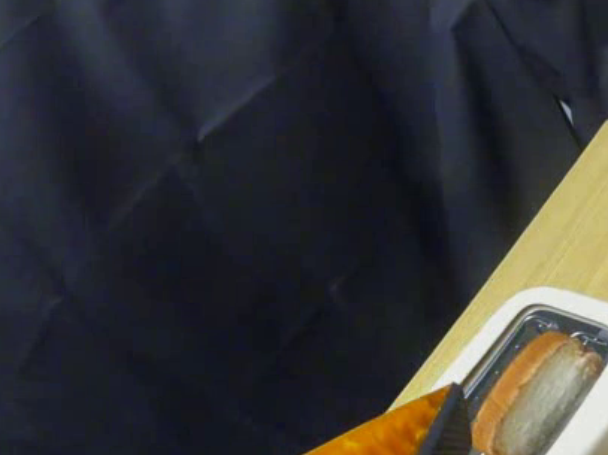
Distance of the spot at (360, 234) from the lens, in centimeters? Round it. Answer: Depth: 92 cm.
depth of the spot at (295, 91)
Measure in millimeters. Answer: The depth is 826 mm.
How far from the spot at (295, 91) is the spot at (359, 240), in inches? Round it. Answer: Best guess: 13 in.
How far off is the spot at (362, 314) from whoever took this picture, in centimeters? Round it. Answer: Maybe 94 cm.
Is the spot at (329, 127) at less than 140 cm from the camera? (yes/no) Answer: yes
